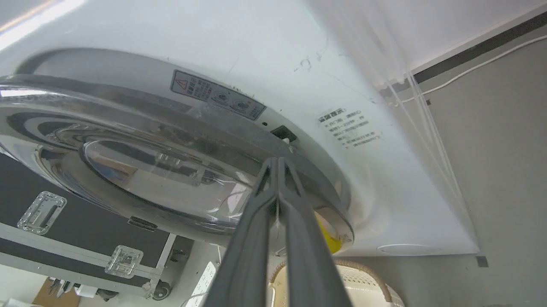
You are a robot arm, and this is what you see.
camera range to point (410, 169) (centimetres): 18
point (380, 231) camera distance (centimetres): 33
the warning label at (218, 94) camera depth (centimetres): 15
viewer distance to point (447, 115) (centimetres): 58
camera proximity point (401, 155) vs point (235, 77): point (235, 77)
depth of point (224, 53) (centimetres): 13
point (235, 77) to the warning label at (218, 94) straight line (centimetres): 2
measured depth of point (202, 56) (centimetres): 13
